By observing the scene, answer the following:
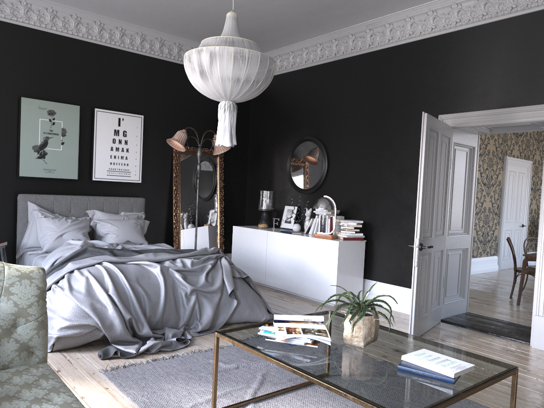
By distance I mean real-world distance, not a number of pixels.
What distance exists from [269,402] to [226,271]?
2.12 m

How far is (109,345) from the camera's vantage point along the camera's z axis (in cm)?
428

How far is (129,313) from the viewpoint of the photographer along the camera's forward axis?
4.30m

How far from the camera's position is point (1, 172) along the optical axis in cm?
620

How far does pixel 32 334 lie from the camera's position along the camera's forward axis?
2.72m

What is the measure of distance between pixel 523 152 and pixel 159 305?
9.72 meters

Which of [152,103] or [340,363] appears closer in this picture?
[340,363]

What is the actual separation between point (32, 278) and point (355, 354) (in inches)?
77.0

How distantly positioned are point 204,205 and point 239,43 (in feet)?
15.0

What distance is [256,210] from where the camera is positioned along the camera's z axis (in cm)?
857

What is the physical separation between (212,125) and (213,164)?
69 cm

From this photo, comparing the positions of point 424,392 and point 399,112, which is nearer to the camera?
point 424,392

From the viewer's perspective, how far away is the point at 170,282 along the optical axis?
4850mm

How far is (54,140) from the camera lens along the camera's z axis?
21.5 ft

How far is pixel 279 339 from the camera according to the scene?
2.74 metres

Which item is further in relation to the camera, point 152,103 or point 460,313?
point 152,103

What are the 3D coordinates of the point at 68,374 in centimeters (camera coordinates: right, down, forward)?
(-156, 124, 363)

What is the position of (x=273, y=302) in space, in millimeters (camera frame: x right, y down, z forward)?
(25, 1202, 6352)

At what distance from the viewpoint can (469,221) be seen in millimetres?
6142

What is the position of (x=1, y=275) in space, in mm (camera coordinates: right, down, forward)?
(-1552, 356, 2701)

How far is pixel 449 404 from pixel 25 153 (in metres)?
6.09

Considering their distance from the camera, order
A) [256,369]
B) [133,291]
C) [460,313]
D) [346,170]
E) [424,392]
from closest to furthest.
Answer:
[424,392] → [256,369] → [133,291] → [460,313] → [346,170]

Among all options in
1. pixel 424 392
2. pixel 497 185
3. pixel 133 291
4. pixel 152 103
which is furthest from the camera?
pixel 497 185
